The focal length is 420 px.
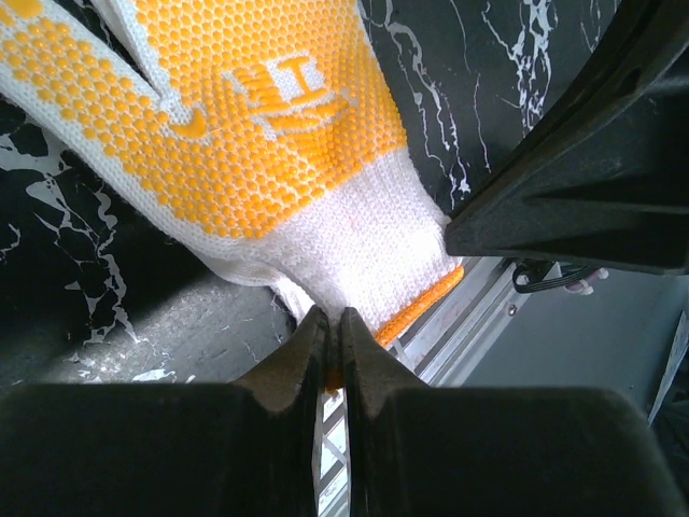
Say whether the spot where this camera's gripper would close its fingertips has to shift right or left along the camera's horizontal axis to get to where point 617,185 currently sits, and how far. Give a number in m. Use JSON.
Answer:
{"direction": "right", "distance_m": 0.095}

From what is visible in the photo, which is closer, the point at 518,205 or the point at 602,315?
the point at 518,205

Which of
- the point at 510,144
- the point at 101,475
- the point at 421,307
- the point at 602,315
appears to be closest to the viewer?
the point at 101,475

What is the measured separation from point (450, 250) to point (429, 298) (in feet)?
0.071

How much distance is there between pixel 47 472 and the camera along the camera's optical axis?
0.030 m

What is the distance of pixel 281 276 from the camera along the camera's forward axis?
18.1cm

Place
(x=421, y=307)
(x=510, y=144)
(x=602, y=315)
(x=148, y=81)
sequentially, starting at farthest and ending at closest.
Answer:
1. (x=602, y=315)
2. (x=510, y=144)
3. (x=421, y=307)
4. (x=148, y=81)

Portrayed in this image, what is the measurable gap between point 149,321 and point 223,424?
0.152 meters

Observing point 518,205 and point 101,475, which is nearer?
point 101,475

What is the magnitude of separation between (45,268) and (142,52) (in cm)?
8.0

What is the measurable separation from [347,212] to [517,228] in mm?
65

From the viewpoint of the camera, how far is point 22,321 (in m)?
0.143

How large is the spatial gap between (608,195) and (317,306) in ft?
0.344

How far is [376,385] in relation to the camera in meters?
0.079

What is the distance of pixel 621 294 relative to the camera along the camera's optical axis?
1.633ft

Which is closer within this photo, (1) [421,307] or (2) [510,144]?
(1) [421,307]

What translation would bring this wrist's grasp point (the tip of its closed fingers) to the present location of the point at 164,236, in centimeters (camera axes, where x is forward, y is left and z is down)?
(1.8, 6.8, -2.9)

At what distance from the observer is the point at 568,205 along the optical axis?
0.146m

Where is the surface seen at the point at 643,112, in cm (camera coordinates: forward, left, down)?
(12.6, -9.2, -4.5)

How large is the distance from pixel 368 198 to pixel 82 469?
137 millimetres

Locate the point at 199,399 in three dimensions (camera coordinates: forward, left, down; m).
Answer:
(0.034, 0.011, 0.011)

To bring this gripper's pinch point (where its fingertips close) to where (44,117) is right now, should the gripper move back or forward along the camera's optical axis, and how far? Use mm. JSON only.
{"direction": "back", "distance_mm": 28}

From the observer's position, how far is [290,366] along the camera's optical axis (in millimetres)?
90

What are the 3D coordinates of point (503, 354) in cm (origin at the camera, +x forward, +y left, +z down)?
(34.7, -13.8, 7.6)

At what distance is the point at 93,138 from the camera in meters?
0.125

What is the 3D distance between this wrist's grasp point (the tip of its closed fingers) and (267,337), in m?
0.067

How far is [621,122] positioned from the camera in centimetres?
12.9
